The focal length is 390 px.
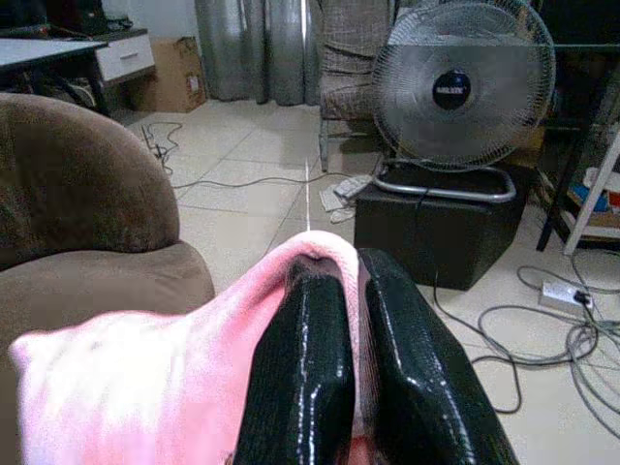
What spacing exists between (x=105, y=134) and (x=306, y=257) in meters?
0.860

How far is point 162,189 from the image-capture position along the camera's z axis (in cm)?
83.7

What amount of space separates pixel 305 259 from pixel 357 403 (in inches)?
1.30

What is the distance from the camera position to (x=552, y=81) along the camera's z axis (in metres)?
0.910

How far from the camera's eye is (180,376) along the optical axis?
0.123 meters

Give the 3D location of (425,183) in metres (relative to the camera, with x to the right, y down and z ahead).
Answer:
(0.327, -0.131, 1.116)

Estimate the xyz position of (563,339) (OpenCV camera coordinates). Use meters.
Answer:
(0.676, 0.293, 1.052)

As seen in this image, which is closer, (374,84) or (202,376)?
(202,376)

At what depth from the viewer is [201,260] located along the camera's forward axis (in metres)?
0.883

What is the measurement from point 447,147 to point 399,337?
1.072 metres

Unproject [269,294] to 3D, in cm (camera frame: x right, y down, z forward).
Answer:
(-1.1, 1.7, 10.3)

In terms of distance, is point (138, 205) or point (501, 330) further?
point (501, 330)

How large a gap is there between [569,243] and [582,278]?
0.127 metres

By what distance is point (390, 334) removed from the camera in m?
0.066

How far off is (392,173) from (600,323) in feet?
2.308

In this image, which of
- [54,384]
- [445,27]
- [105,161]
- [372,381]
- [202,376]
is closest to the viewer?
[372,381]

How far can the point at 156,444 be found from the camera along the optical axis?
0.398 feet

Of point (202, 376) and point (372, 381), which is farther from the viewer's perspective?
point (202, 376)

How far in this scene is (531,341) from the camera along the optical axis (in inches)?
41.37

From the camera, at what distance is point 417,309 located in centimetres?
7.1

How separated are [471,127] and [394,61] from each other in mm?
260

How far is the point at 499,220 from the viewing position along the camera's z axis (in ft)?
3.608

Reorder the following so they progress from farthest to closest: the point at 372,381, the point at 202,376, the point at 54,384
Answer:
the point at 54,384
the point at 202,376
the point at 372,381
